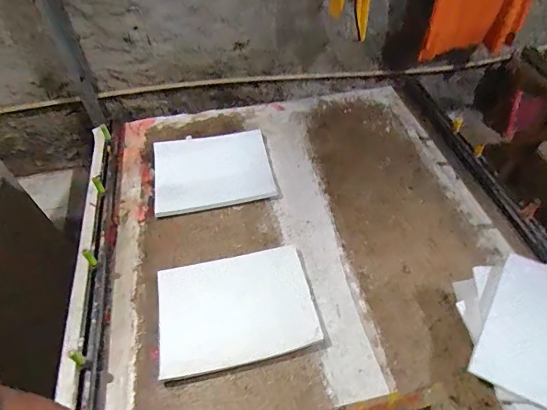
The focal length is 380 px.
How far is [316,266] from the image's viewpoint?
733mm

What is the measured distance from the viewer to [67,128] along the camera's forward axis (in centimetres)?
162.4

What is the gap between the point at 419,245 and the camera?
0.753 m

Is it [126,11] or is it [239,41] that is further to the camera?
[239,41]

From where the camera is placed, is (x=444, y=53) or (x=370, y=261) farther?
(x=444, y=53)

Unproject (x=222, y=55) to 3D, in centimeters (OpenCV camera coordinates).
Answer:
(-22.1, -65.0, 165.7)

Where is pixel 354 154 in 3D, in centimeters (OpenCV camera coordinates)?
(19.8, -12.5, 93.7)

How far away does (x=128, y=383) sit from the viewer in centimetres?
60.5

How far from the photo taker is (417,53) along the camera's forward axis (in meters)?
1.690

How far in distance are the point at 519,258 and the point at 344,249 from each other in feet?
0.960

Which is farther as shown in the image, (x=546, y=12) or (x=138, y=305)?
(x=546, y=12)

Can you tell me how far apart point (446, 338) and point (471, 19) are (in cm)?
148.2

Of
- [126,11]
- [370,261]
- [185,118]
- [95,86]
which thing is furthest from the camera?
[95,86]

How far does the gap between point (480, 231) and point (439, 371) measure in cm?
30.5

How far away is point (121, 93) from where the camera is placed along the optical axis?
1588mm

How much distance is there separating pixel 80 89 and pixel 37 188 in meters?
0.499

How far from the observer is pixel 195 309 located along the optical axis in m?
0.673

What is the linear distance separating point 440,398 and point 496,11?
1.653 m

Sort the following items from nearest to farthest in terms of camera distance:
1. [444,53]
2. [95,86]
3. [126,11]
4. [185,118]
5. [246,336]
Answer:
[246,336] → [185,118] → [126,11] → [95,86] → [444,53]

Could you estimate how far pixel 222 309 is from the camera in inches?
26.42

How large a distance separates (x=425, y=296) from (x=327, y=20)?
130.3 cm

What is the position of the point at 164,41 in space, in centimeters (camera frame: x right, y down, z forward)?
(-43.7, -65.6, 153.3)

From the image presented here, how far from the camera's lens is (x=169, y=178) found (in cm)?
88.2
